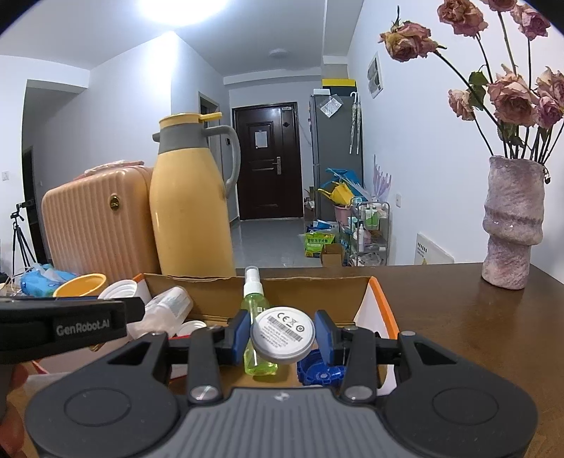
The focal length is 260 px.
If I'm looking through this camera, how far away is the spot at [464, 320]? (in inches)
Maybe 11.9 inches.

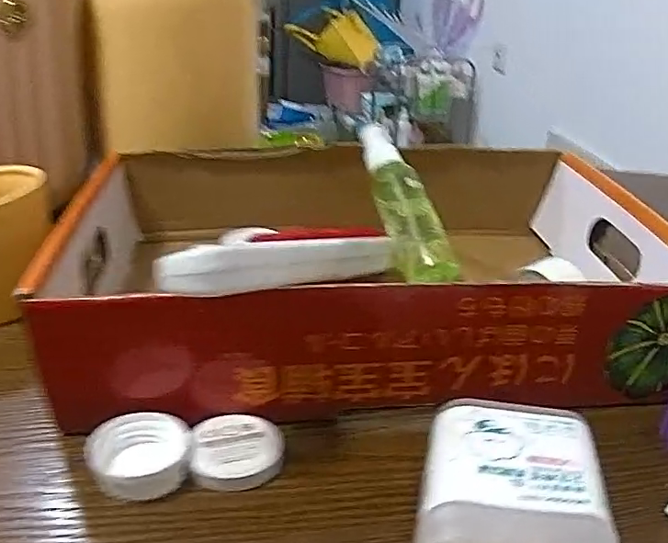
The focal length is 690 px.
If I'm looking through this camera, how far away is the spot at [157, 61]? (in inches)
Maybe 19.8 inches.

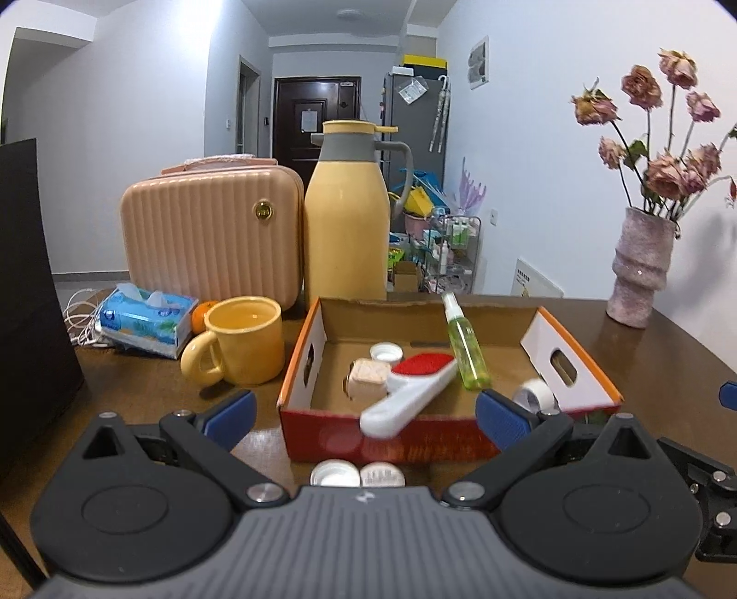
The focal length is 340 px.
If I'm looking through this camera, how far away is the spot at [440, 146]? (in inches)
Maybe 109.5 inches.

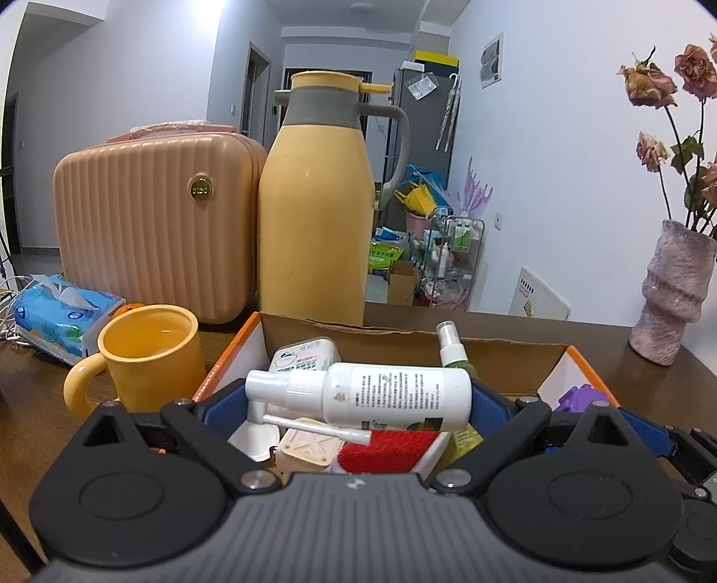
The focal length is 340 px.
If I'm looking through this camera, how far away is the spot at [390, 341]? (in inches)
Maybe 12.3 inches.

